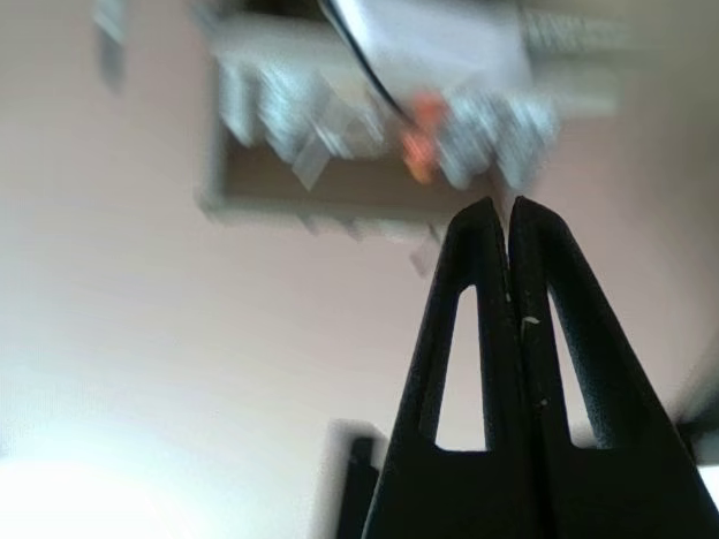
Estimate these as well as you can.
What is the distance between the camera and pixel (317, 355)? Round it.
1.6 m
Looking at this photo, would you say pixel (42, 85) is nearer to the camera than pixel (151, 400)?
yes
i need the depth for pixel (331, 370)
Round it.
1.6 m
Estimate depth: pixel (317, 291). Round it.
1.5 m
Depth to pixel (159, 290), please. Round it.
1.5 m
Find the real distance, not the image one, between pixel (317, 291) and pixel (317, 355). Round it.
0.2 m
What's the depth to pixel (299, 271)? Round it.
1.4 m
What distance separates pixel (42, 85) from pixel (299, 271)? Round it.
0.5 m
